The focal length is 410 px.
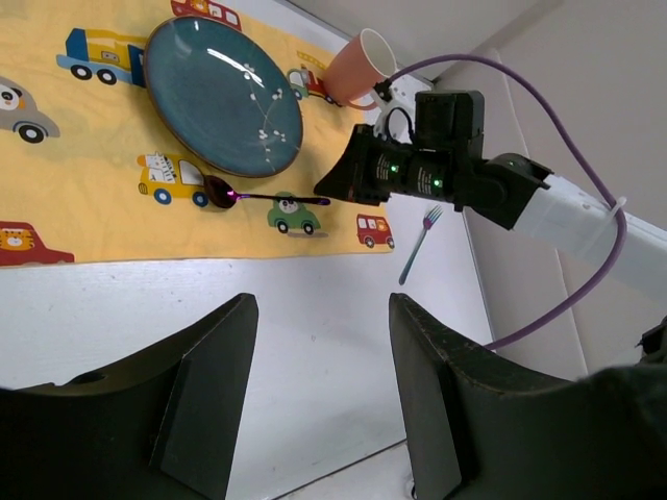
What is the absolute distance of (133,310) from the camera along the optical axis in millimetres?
384

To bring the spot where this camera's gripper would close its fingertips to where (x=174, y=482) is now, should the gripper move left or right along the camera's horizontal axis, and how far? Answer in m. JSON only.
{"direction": "left", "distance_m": 0.025}

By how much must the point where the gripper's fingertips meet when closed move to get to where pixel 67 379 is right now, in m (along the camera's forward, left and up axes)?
(0.185, 0.217, -0.086)

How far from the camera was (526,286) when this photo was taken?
0.847 metres

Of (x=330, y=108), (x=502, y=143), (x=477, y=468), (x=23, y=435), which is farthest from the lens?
(x=502, y=143)

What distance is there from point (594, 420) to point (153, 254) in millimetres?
427

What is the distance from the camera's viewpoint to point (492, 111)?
91.6 centimetres

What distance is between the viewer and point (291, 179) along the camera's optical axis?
565mm

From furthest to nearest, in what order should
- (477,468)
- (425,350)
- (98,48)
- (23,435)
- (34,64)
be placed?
(98,48) > (34,64) > (425,350) > (477,468) > (23,435)

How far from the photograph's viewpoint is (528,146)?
2.822 ft

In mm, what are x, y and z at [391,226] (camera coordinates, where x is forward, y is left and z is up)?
(698, -94, 50)

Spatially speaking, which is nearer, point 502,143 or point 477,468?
point 477,468

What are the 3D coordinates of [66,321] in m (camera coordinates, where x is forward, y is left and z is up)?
(0.344, 0.230, -0.056)

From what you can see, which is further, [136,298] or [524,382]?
[136,298]

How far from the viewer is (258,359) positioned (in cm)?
46.0

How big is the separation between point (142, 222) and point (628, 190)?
79.7 centimetres

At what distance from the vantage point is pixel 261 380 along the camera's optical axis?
1.490 feet

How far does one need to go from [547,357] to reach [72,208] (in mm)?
841

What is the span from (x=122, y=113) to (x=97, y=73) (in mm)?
45

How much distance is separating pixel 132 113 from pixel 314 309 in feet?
1.015

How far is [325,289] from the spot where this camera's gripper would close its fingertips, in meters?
0.409

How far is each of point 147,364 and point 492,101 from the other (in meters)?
0.994

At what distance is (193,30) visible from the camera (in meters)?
0.492

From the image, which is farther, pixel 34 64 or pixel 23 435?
pixel 34 64

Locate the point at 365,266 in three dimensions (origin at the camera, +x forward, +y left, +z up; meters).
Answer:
(0.624, -0.044, -0.016)

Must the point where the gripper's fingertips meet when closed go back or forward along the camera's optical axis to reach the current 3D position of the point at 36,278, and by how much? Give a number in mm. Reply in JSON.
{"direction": "forward", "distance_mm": 189}

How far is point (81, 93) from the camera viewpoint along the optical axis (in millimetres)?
402
